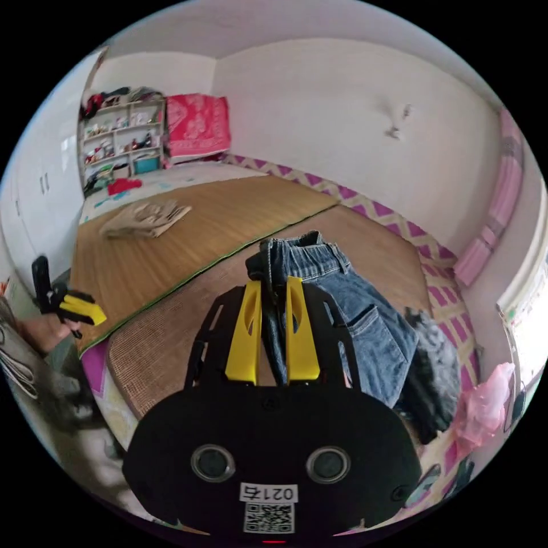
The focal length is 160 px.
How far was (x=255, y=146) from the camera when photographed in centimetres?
243.9

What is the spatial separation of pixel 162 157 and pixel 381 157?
153.64 inches

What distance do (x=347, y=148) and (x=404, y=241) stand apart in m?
1.516

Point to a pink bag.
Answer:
[485,405]

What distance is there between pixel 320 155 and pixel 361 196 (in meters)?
0.868

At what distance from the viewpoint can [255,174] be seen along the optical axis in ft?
7.864

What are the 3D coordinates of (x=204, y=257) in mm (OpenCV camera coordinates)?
(-394, -110, 831)

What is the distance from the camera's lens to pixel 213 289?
71.1 cm

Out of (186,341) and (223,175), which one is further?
(223,175)

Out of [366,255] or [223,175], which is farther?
[223,175]

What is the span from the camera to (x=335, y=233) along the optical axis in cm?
139.4

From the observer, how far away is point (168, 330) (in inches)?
20.78

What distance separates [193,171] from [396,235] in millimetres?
3358

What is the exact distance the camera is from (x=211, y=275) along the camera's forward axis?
76.3 cm

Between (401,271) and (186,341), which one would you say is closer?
(186,341)

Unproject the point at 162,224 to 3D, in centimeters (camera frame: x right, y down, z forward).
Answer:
(-78.2, -36.6, 91.6)

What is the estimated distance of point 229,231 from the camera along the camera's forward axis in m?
1.053

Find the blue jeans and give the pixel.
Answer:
(349,313)

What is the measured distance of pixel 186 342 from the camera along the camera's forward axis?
51.7 cm
